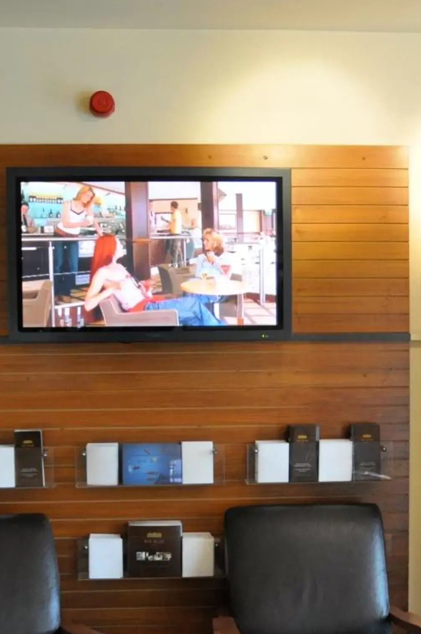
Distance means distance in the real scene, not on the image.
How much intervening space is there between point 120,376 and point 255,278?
0.69 m

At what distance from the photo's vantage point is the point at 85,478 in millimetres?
4178

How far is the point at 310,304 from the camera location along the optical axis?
4283mm

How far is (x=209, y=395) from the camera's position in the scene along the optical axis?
4246 mm

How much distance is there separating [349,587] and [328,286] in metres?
1.23

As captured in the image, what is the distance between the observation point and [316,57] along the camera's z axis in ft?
14.3

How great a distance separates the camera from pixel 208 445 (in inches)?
164

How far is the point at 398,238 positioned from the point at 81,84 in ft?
4.78

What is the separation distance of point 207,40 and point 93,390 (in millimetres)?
1525

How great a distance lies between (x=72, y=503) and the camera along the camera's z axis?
418 centimetres

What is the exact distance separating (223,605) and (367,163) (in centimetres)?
194

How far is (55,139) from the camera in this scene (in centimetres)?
426

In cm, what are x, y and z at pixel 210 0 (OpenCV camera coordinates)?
(0, -119, 394)

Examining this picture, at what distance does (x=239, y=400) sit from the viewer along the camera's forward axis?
4.25 meters

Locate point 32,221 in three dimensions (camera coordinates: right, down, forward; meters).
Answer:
(-0.70, -0.37, 4.06)

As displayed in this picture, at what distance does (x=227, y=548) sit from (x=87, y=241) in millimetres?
1327

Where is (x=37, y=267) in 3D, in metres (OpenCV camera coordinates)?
(-0.68, -0.19, 4.07)

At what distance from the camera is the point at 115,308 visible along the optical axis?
13.4ft
